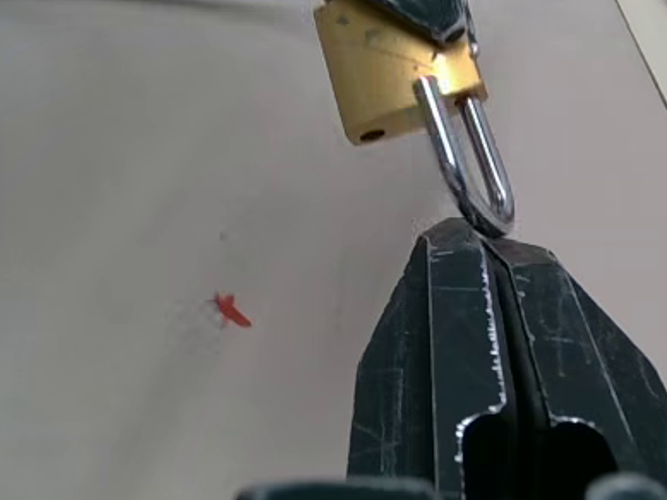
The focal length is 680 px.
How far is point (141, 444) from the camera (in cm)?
19.3
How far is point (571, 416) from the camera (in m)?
0.061
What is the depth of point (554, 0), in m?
0.362
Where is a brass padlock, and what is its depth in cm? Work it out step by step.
Pixel: (376, 59)
Edges: (329, 76), (466, 39)
Apparent span = sqrt((466 - 329)^2 + (76 - 39)^2) = 142 px
Physical span ≈ 2.1 cm
Distance = focal length * physical span / apparent span = 680 * 2.1 / 142 = 10.1 cm
